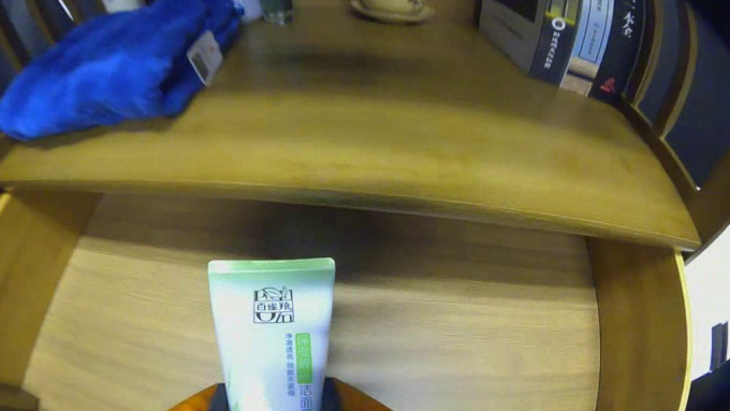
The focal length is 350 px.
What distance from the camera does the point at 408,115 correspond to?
0.718ft

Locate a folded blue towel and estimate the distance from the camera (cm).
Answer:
[116,65], 15.9 cm

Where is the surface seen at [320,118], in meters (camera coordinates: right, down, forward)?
(-0.025, -0.062, 0.211)

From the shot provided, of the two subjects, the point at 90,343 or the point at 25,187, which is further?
the point at 90,343

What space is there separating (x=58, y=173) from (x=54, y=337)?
19.2 centimetres

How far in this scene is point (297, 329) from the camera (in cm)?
10.9

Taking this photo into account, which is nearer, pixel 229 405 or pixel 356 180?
pixel 229 405

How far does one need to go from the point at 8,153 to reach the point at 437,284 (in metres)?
0.404

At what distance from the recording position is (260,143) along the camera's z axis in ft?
0.637

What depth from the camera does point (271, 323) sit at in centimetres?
10.8

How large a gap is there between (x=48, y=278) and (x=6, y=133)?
171 mm

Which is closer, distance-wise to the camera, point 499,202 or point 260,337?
point 260,337

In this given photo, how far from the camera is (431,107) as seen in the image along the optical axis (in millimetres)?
227

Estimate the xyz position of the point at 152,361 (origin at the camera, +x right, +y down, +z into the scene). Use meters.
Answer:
(-0.169, 0.145, 0.222)

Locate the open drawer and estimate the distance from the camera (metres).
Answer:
[470, 355], 0.267 metres

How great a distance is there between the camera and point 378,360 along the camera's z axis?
0.835ft

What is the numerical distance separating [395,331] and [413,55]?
0.885 ft

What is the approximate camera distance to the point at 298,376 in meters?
0.105

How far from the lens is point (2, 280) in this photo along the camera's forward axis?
0.166 metres

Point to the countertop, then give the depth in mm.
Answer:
(395, 130), 207 mm
